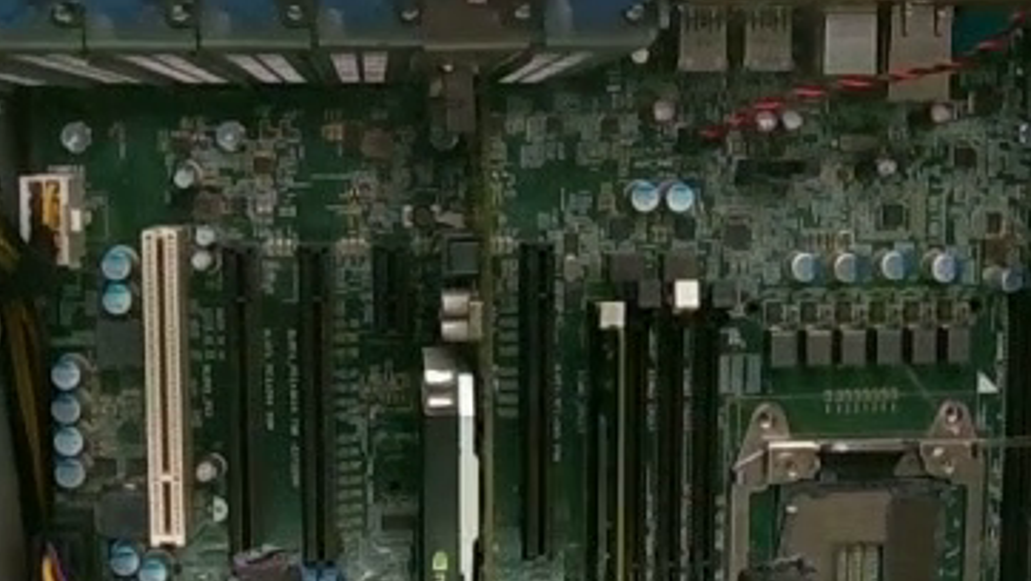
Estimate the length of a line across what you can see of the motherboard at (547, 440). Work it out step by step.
Real size ≈ 26.5 cm
Endpoints: (54, 433), (997, 448)
Size in pixels = √((997 − 54)² + (448 − 433)²) = 943 px
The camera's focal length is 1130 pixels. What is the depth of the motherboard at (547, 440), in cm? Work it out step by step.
Distance from the camera = focal length × real size ÷ size in pixels = 1130 × 26.5 ÷ 943 = 31.8 cm
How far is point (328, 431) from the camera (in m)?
0.312
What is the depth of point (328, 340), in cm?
30.9
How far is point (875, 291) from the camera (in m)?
0.322
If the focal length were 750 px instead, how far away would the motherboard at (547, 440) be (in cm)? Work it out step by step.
Distance from the camera = focal length × real size ÷ size in pixels = 750 × 26.5 ÷ 943 = 21.1 cm
